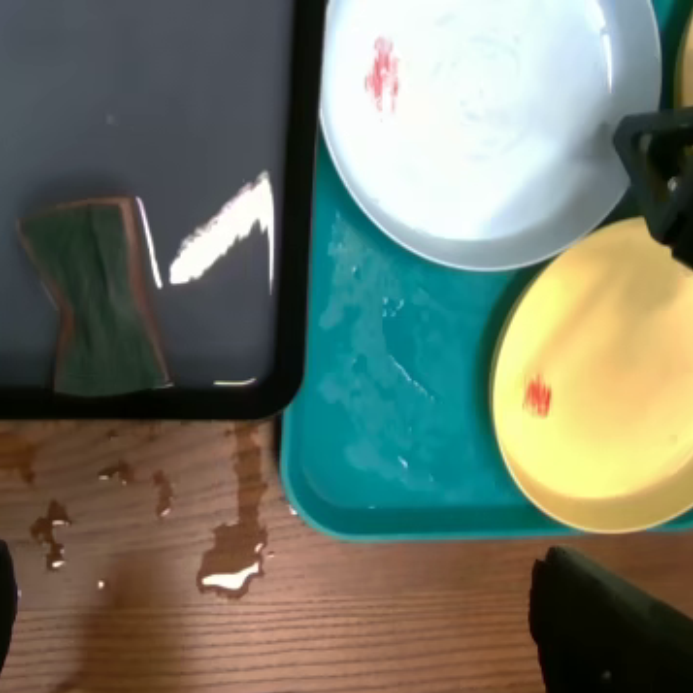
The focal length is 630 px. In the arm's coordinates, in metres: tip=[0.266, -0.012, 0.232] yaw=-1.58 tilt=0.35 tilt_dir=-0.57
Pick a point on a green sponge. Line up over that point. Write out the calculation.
Green sponge: at (82, 239)
Spot straight below the gripper: (187, 345)
Offset right in the image ≈ -0.047 m
Offset up in the image ≈ 0.053 m
Image right, in the arm's axes = (cos(yaw), sin(yaw)) = (cos(-1.58), sin(-1.58)) = (-0.009, -1.000)
Image up, in the arm's axes = (-sin(yaw), cos(yaw)) = (1.000, -0.009)
Move = offset right × image right + offset up × image up = -0.047 × (-0.009, -1.000) + 0.053 × (1.000, -0.009) = (0.053, 0.047) m
New position = tip + move = (0.266, -0.012) + (0.053, 0.047) = (0.319, 0.035) m
Distance to move = √(0.053² + 0.047²) = 0.071 m
Lined up to begin with (within 0.02 m)? 0.071 ≥ 0.02, so no
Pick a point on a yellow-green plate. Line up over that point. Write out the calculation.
Yellow-green plate: at (629, 391)
Spot straight below the gripper: (187, 345)
Offset right in the image ≈ 0.260 m
Offset up in the image ≈ -0.033 m
Image right, in the arm's axes = (cos(yaw), sin(yaw)) = (cos(-1.58), sin(-1.58)) = (-0.009, -1.000)
Image up, in the arm's axes = (-sin(yaw), cos(yaw)) = (1.000, -0.009)
Move = offset right × image right + offset up × image up = 0.260 × (-0.009, -1.000) + (-0.033) × (1.000, -0.009) = (-0.035, -0.260) m
New position = tip + move = (0.266, -0.012) + (-0.035, -0.260) = (0.231, -0.272) m
Distance to move = √((-0.035)² + (-0.260)²) = 0.262 m
Lined up to begin with (within 0.02 m)? 0.262 ≥ 0.02, so no
